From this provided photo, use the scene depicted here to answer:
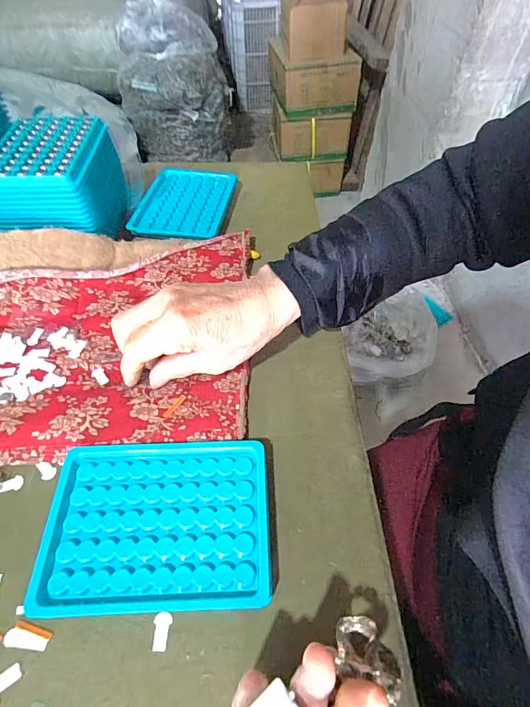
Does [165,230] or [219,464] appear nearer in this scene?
[219,464]

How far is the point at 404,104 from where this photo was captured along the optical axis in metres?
1.273

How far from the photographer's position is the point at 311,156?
1.706 meters

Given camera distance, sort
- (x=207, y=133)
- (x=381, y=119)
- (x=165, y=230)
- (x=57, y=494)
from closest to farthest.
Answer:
1. (x=57, y=494)
2. (x=165, y=230)
3. (x=381, y=119)
4. (x=207, y=133)

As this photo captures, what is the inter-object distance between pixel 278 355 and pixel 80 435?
0.164m

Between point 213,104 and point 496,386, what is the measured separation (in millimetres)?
1557

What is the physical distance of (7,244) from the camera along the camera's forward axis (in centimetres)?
33.0

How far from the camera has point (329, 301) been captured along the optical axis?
0.295m

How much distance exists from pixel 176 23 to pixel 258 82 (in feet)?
3.483

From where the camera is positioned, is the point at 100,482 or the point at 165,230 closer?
the point at 100,482

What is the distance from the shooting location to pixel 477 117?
3.341ft

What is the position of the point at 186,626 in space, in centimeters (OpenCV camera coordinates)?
(-4.4, 15.3, 21.7)

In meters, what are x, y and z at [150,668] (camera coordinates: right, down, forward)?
(-0.061, 0.167, 0.206)

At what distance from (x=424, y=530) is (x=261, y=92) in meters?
2.695

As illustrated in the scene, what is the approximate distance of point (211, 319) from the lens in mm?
259

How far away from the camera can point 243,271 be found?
1.226 ft

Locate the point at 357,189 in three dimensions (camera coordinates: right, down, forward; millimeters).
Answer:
(439, -774, 1829)

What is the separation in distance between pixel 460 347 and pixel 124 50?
1.630 meters

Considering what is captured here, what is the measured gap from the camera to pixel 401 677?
20.1 centimetres

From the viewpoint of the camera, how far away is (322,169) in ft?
5.615

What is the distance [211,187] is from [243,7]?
223.0 centimetres

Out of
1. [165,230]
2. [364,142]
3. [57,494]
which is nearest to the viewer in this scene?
[57,494]

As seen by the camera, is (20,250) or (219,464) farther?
(20,250)
